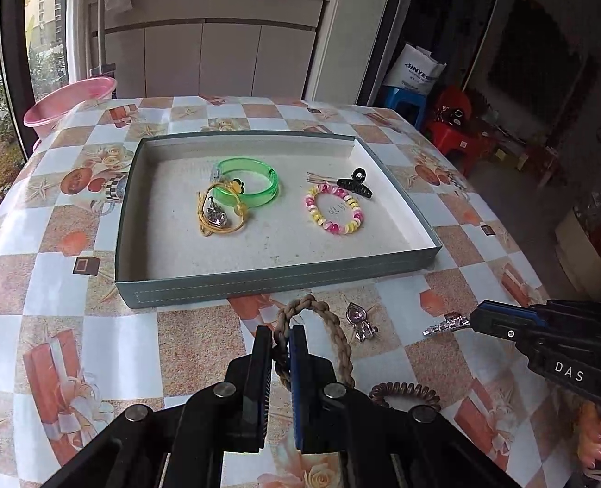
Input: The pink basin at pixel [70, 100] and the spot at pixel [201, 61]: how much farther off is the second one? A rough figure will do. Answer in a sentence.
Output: The spot at pixel [201, 61] is more remote from the camera than the pink basin at pixel [70, 100] by 41 cm.
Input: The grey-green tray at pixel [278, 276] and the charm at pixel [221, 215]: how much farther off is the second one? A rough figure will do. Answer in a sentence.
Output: The charm at pixel [221, 215] is more remote from the camera than the grey-green tray at pixel [278, 276] by 5 cm.
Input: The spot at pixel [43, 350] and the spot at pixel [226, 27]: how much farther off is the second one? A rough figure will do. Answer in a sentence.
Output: The spot at pixel [226, 27] is more remote from the camera than the spot at pixel [43, 350] by 94 cm.
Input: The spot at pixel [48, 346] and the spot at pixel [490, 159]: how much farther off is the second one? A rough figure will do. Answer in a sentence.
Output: The spot at pixel [490, 159] is more remote from the camera than the spot at pixel [48, 346] by 218 cm.
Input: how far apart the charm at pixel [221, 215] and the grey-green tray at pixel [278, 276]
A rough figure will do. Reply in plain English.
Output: Straight-line distance, the charm at pixel [221, 215] to the grey-green tray at pixel [278, 276]: 9 cm.
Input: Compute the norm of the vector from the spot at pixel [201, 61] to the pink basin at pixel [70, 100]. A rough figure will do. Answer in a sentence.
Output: Measured in 3D, the distance from the spot at pixel [201, 61] to the pink basin at pixel [70, 100] is 68 cm.
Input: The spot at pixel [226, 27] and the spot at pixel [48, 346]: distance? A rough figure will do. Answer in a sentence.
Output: Measured in 3D, the distance from the spot at pixel [226, 27] to the spot at pixel [48, 346] is 149 cm.
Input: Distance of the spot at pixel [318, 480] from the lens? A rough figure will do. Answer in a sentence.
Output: The camera sees the spot at pixel [318, 480] at a depth of 14 cm.
